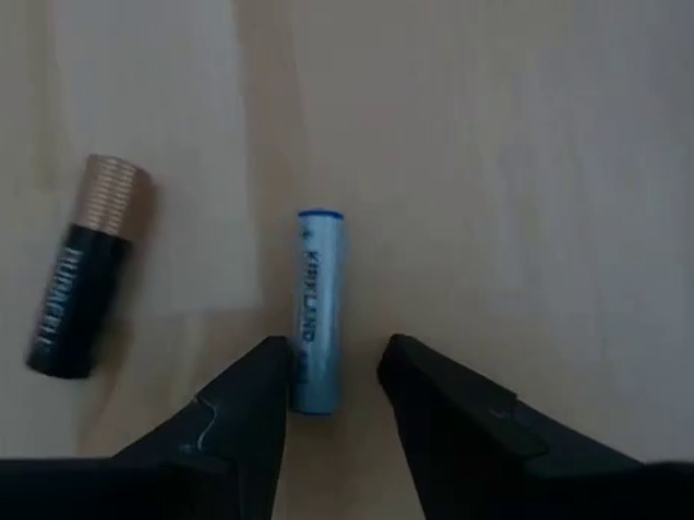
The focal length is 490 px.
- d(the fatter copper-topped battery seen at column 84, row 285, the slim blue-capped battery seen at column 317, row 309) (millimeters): 47
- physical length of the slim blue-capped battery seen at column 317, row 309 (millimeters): 40
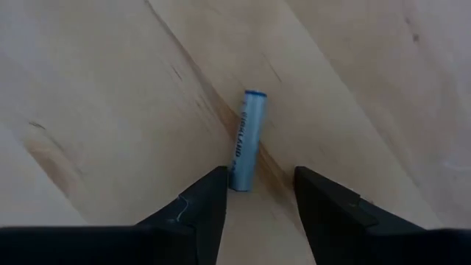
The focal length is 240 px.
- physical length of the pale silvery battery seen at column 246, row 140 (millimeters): 42
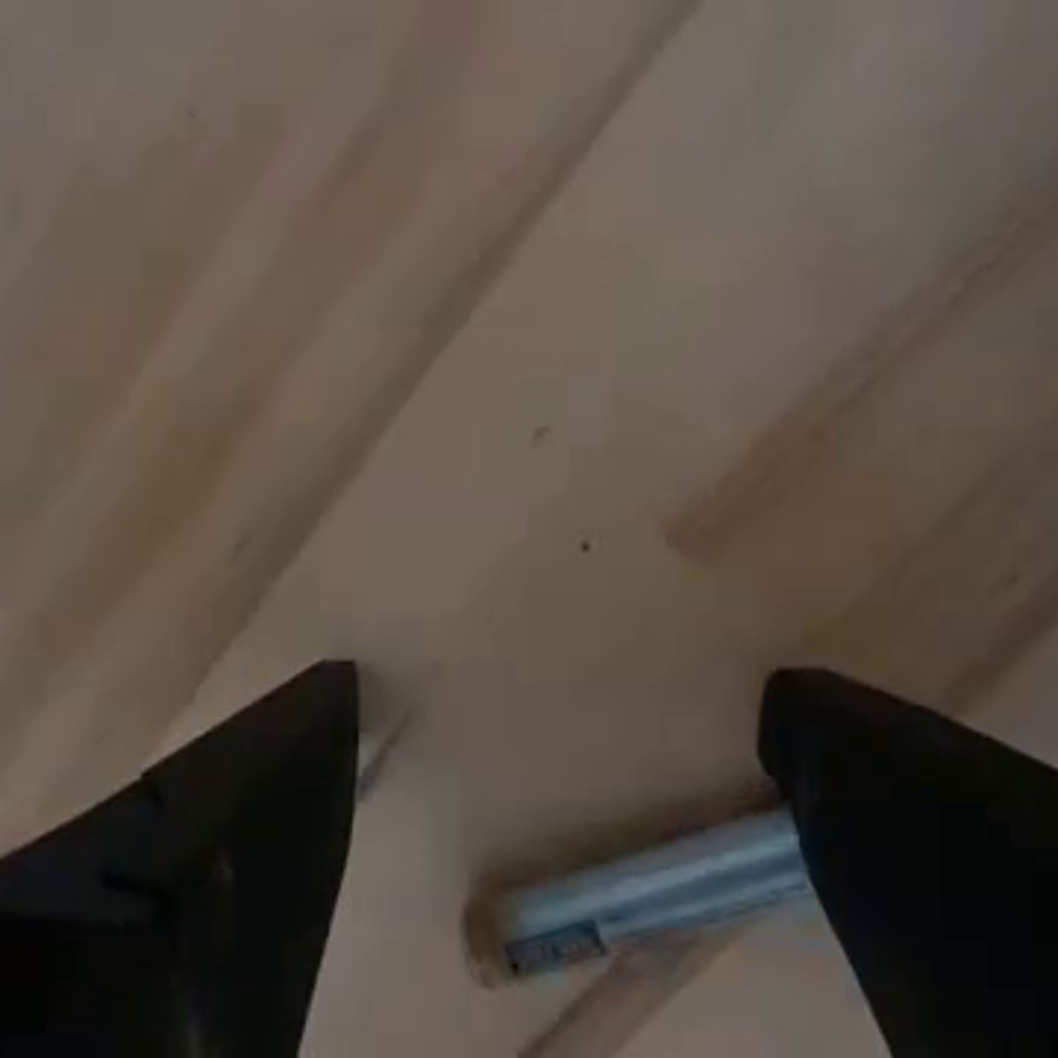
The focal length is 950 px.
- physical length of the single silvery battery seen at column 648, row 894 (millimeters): 33
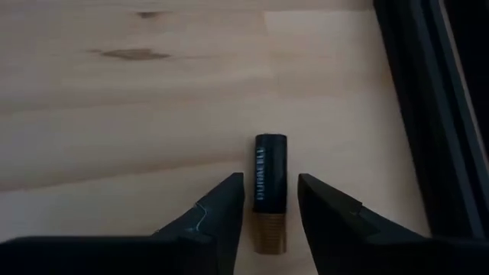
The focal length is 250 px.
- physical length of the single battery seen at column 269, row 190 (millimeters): 49
